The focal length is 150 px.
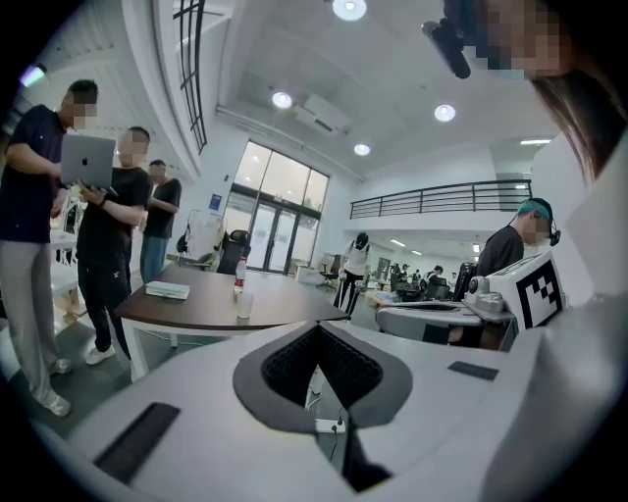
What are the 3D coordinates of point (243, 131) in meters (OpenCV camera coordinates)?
(-2.399, -3.882, 3.892)

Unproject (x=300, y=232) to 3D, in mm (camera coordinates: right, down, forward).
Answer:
(-583, -596, 5543)

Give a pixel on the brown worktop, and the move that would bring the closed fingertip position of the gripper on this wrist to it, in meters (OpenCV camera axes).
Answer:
(286,313), offset (-0.174, 0.304, 0.663)

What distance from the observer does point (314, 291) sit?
4.142 meters

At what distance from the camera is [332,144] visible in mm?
5033

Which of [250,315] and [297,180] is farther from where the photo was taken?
[297,180]

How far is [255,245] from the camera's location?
4748mm

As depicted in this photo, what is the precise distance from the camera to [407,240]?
5.162 m

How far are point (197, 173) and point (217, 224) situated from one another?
1.560 m

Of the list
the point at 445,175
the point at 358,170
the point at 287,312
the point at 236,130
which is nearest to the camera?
the point at 287,312

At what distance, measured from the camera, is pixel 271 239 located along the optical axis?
501.4cm

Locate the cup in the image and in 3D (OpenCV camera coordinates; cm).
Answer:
[242, 305], at (-33.4, 26.0, 61.4)

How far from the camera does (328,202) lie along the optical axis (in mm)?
5754

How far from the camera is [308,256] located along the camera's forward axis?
18.810ft

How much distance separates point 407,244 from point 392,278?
13.261ft

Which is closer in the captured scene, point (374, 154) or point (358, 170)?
point (374, 154)

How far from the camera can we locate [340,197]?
6.037 metres

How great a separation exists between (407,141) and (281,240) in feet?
18.150

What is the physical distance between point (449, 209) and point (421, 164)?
1918mm
